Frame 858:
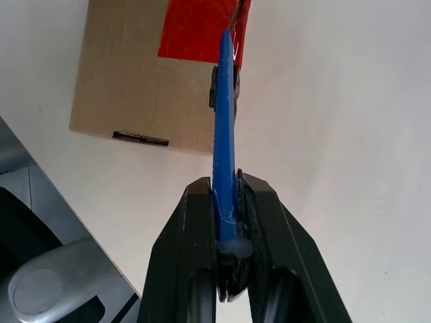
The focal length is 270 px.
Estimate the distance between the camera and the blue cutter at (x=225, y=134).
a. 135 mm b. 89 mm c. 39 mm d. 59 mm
b. 89 mm
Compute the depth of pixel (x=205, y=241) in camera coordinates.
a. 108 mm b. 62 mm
b. 62 mm
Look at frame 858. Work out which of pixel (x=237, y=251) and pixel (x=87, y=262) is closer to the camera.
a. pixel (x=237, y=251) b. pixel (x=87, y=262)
a. pixel (x=237, y=251)
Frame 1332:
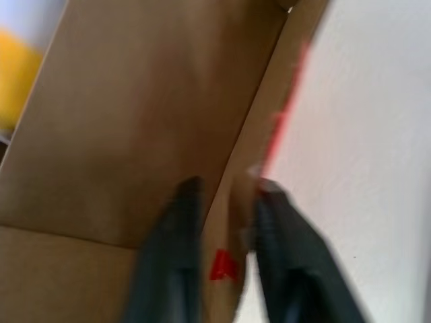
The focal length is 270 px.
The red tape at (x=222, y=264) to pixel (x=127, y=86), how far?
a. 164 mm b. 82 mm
b. 82 mm
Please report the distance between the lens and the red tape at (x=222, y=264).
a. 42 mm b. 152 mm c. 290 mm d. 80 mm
d. 80 mm
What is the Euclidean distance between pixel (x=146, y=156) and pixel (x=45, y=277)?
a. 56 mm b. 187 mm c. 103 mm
a. 56 mm
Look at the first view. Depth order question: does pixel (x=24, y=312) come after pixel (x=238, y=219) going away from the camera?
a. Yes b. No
a. Yes
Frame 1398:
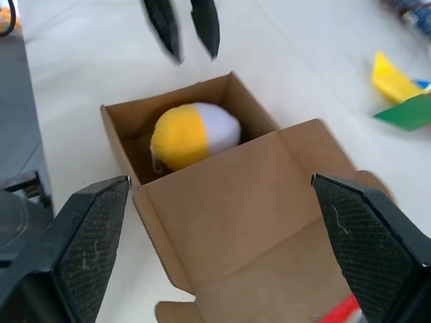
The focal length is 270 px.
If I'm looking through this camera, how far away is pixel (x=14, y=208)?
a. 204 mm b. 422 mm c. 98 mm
b. 422 mm
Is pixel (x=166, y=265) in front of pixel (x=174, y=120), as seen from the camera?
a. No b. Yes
b. Yes
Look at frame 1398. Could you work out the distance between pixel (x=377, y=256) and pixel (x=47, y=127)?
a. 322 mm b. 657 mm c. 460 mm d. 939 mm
a. 322 mm
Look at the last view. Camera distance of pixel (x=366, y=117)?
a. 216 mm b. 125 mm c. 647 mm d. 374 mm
d. 374 mm
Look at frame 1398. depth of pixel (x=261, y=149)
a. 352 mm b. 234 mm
b. 234 mm
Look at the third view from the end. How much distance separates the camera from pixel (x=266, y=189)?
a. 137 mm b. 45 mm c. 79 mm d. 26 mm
c. 79 mm
